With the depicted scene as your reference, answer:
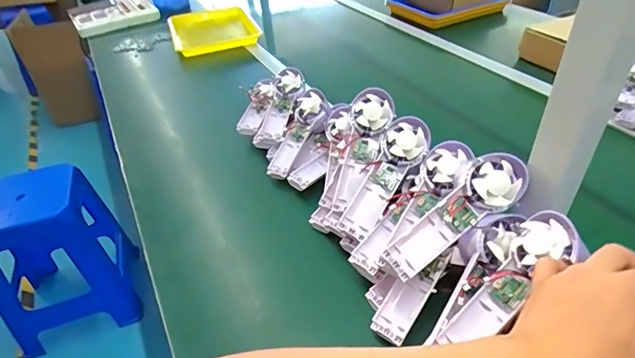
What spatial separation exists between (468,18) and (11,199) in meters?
1.36

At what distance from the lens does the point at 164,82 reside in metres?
1.17

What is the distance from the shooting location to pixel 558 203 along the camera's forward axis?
427 mm

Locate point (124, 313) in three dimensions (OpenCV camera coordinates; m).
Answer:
(-0.583, 0.407, 1.244)

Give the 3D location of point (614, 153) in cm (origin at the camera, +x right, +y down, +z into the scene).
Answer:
(53.8, -4.6, 74.6)

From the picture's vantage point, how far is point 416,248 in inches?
17.82

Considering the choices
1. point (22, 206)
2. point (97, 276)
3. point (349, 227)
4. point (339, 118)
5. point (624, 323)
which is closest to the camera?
point (624, 323)

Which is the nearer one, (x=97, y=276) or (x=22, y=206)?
(x=22, y=206)

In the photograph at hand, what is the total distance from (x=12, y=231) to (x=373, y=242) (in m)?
0.96

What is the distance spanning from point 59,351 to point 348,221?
115.0 cm

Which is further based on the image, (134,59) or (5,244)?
(134,59)

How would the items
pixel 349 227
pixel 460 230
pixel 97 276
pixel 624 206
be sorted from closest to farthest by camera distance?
pixel 460 230
pixel 349 227
pixel 624 206
pixel 97 276

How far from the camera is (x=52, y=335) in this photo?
1.20m

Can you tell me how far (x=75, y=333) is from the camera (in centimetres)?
121.5

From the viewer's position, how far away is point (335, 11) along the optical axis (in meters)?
2.02

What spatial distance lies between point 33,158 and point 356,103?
1.91m

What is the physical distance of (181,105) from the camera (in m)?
1.17

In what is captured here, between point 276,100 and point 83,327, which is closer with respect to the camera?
point 276,100

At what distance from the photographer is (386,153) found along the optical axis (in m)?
0.55

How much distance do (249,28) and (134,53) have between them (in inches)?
16.99

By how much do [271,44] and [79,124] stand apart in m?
1.07

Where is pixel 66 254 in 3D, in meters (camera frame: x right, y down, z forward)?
(-0.856, 0.256, 1.404)

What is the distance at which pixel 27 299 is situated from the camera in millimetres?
1364
